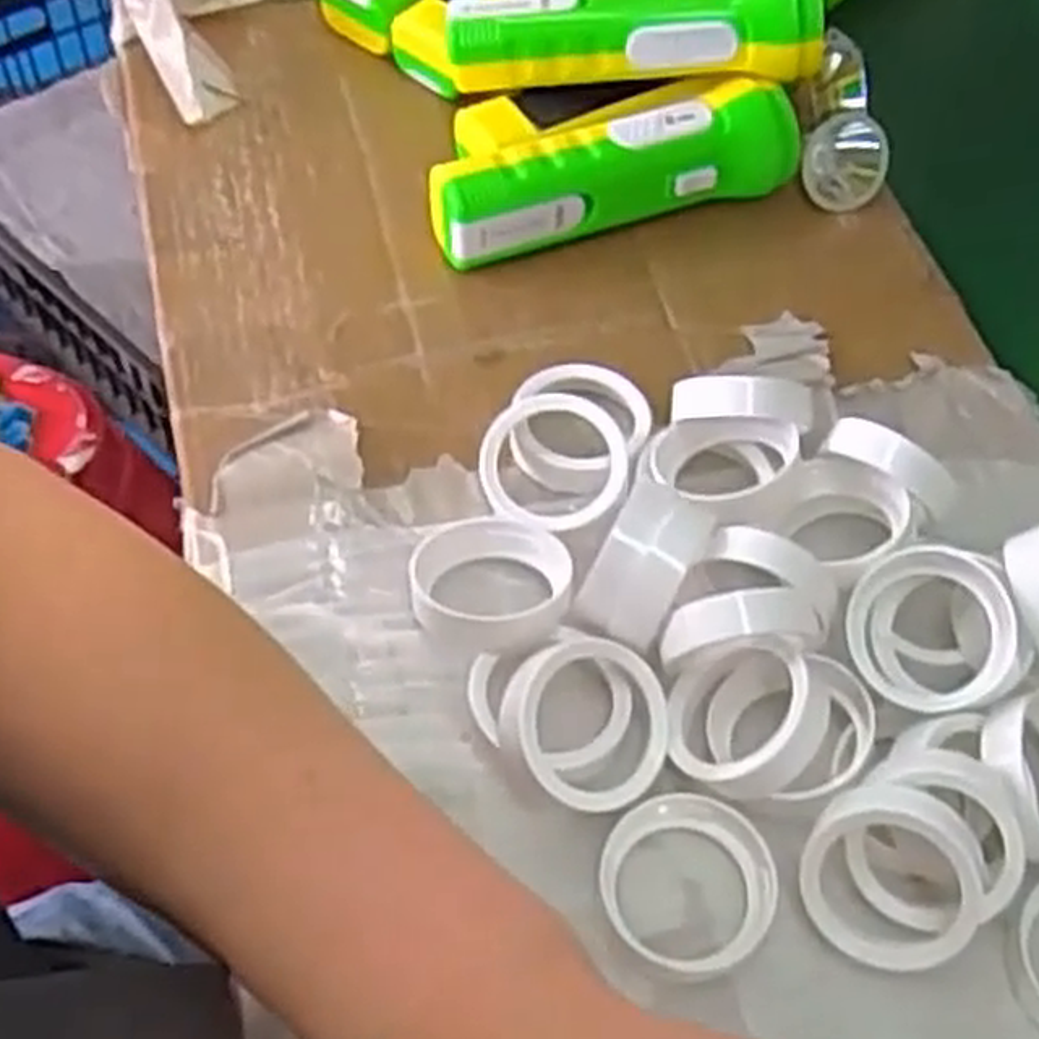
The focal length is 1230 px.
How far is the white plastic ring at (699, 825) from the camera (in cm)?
36.8
